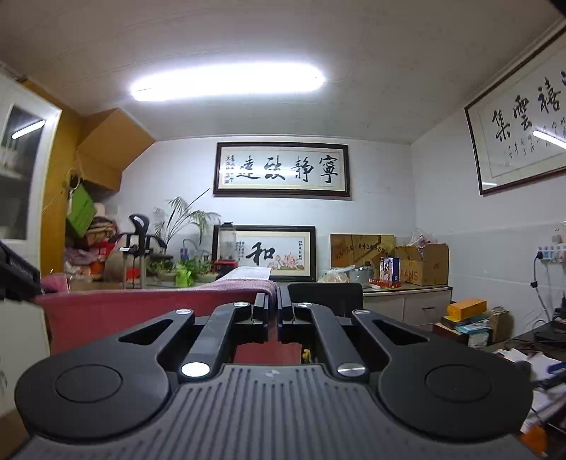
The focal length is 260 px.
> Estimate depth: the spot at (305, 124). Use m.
About 2.02 m.
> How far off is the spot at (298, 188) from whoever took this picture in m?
About 2.19 m.
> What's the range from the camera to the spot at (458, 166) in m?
About 1.44 m.
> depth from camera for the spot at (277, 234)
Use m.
About 2.17 m.
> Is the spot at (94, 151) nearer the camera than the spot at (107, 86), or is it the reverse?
The spot at (107, 86).
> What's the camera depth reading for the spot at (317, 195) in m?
About 2.18 m.
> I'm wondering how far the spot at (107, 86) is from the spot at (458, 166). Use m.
About 2.41 m.
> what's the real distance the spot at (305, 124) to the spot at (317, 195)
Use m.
About 0.60 m.
